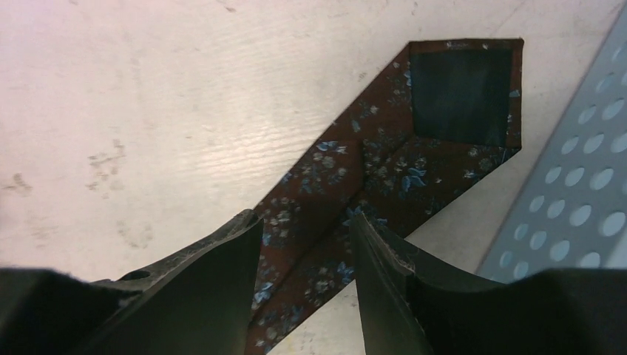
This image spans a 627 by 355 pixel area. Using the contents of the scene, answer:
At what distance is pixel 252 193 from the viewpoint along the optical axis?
19.3 centimetres

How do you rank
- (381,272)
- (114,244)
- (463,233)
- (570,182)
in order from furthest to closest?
(114,244), (463,233), (570,182), (381,272)

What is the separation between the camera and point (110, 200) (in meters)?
0.21

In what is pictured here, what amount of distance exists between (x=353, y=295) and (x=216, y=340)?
0.12m

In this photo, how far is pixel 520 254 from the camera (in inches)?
5.58

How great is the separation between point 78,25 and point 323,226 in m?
0.20

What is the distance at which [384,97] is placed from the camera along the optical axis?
176 millimetres

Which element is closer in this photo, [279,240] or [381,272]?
[381,272]

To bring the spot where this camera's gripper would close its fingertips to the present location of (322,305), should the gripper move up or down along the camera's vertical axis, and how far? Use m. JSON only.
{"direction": "down", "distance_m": 0.059}

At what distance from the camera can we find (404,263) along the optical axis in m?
0.08

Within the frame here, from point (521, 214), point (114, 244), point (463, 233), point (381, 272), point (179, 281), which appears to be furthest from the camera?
point (114, 244)

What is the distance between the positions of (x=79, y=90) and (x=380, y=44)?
0.19 meters

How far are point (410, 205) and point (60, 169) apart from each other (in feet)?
0.74

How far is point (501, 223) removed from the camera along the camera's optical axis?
17.4 centimetres

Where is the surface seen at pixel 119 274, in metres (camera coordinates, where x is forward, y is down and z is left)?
(0.210, 0.064, 0.127)

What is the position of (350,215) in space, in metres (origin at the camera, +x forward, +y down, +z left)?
(0.183, 0.022, -0.023)

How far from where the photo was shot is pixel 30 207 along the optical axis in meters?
0.22

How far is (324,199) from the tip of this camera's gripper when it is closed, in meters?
0.04

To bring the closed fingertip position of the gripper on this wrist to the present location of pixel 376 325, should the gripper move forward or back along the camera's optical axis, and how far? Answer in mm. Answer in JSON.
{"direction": "back", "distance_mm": 54}

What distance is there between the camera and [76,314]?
0.04m

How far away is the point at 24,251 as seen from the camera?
220mm

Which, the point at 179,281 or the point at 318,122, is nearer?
the point at 179,281

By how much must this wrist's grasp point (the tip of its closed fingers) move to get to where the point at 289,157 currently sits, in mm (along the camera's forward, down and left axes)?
(39, -30, 10)

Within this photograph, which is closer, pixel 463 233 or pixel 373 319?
pixel 373 319

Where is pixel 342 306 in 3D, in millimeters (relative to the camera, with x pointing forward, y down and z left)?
(190, 77, -19)

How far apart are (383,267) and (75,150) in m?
0.22

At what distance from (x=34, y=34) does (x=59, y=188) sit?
3.98 inches
